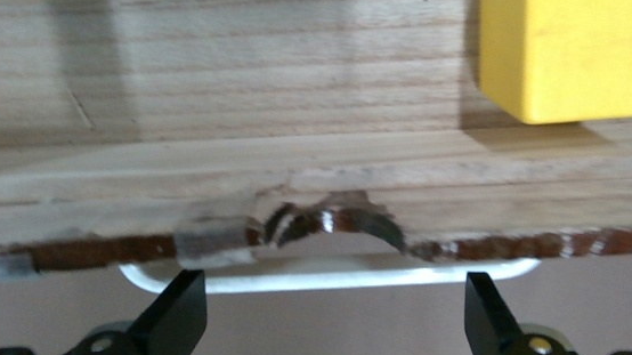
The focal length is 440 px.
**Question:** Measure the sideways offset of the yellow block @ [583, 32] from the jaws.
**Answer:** 0.076 m right

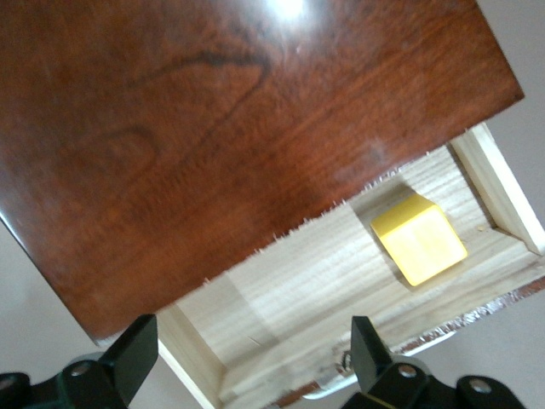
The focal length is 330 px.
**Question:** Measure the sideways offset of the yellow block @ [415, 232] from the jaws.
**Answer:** 0.116 m right

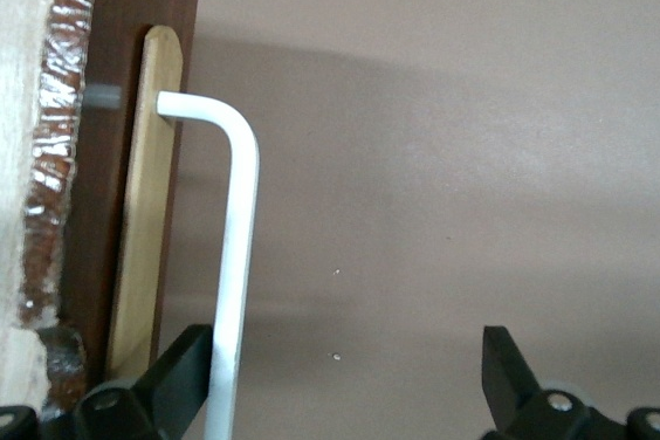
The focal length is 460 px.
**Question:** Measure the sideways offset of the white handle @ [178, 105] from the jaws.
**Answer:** 0.049 m left

